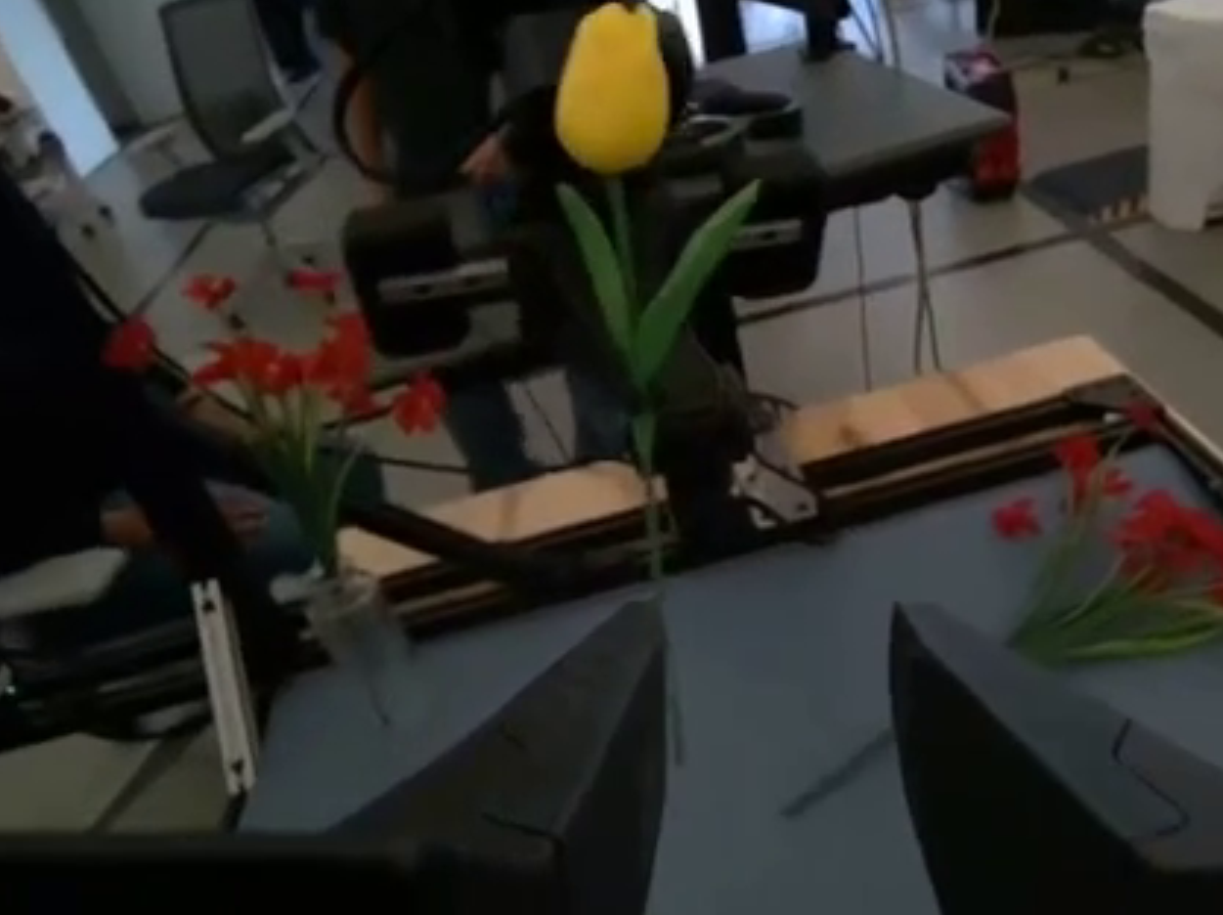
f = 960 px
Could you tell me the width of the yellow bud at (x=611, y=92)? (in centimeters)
I'd say 4 cm.
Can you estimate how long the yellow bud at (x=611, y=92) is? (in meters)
Approximately 0.05 m.
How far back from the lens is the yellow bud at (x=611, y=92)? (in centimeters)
Its depth is about 31 cm.
